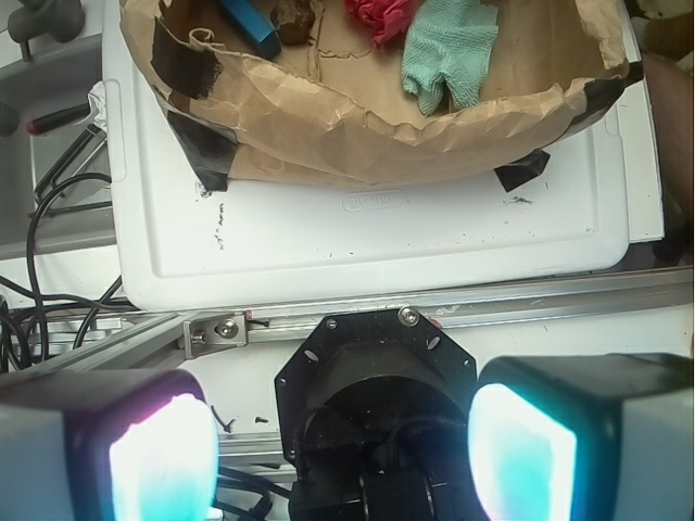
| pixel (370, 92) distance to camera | 235 mm |
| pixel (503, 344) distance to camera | 259 mm |
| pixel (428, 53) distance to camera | 214 mm |
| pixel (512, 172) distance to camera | 245 mm |
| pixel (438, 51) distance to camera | 211 mm |
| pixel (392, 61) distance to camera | 235 mm |
